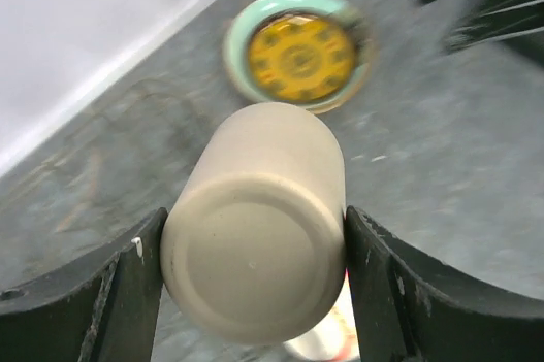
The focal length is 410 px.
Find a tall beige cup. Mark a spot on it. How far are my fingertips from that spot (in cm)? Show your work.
Where the fingertips would meet: at (257, 218), depth ≈ 14.9 cm
Tall beige cup: at (252, 253), depth ≈ 12.9 cm
Forward = object depth - fingertip depth = 12.9 - 14.9 = -2.0 cm
Right of the fingertips ≈ -0.1 cm
Down from the fingertips ≈ 0.9 cm
Distance = sqrt(forward^2 + right^2 + down^2) = sqrt((-2.0)^2 + (-0.1)^2 + 0.9^2) = 2.2 cm
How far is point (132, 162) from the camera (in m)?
0.547
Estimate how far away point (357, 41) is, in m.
0.555
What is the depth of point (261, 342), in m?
0.138
